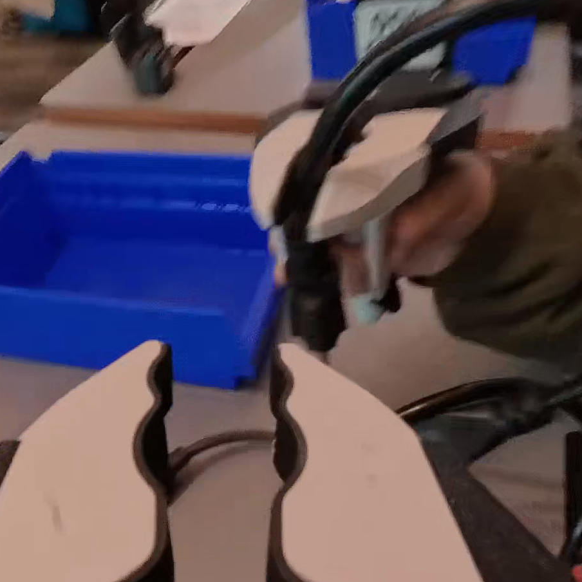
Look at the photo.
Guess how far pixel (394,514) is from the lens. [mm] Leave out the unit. 76
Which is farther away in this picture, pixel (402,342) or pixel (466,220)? pixel (402,342)
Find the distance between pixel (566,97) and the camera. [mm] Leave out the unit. 769
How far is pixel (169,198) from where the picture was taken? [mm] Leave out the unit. 554
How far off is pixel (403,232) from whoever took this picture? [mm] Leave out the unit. 259
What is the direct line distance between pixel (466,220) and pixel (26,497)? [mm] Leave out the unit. 272
